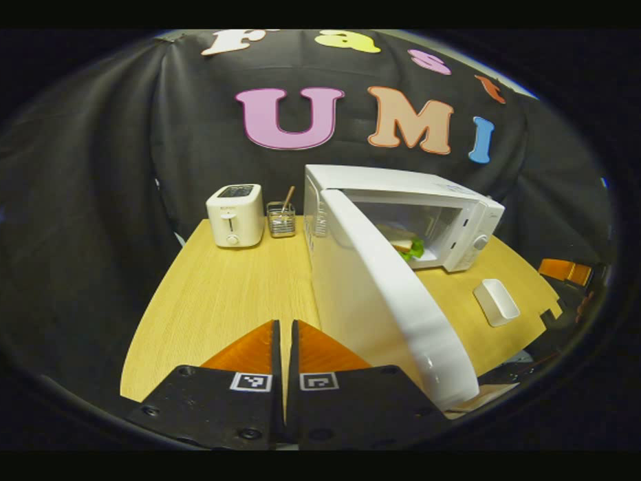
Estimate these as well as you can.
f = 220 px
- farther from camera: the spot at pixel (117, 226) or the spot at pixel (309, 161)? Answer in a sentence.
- Comparing the spot at pixel (117, 226) with the spot at pixel (309, 161), the object at greater depth is the spot at pixel (309, 161).
